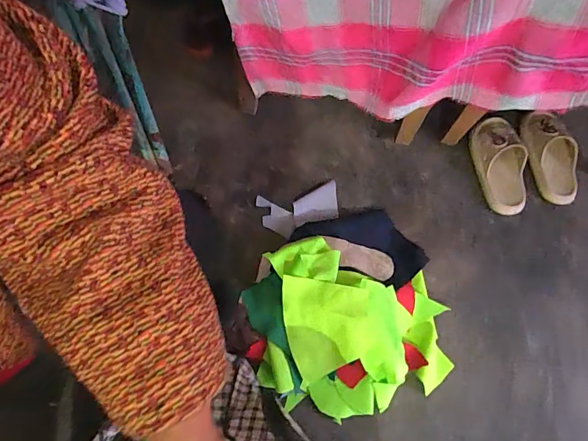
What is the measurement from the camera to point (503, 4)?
46.8 centimetres

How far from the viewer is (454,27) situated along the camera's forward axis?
0.52m

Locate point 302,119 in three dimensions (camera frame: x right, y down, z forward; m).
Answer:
(0.019, -0.222, 0.883)

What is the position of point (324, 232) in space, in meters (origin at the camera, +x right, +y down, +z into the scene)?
(0.059, 0.023, 0.779)

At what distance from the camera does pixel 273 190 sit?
825 mm

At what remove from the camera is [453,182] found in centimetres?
85.0

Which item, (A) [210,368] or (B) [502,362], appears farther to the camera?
(B) [502,362]

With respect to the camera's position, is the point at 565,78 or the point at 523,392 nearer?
the point at 565,78

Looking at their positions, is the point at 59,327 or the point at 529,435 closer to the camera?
the point at 59,327

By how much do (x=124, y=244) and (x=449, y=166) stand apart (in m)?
0.78

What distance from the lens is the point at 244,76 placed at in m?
0.78

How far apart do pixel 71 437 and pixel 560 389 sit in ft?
2.75

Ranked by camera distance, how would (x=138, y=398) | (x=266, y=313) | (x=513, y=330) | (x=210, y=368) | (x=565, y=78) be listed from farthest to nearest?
1. (x=513, y=330)
2. (x=266, y=313)
3. (x=565, y=78)
4. (x=210, y=368)
5. (x=138, y=398)

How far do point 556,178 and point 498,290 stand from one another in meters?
0.27

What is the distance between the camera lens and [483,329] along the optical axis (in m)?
0.75

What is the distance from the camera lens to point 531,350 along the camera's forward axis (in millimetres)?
736

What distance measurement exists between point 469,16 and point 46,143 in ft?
1.61

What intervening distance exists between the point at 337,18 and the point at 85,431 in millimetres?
775

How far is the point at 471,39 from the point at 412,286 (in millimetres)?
434

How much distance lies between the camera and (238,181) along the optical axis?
0.84 meters

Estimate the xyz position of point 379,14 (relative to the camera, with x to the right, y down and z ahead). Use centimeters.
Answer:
(12.7, -30.5, 59.5)

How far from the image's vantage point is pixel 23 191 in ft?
0.74

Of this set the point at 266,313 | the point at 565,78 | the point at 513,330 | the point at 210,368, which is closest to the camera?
the point at 210,368
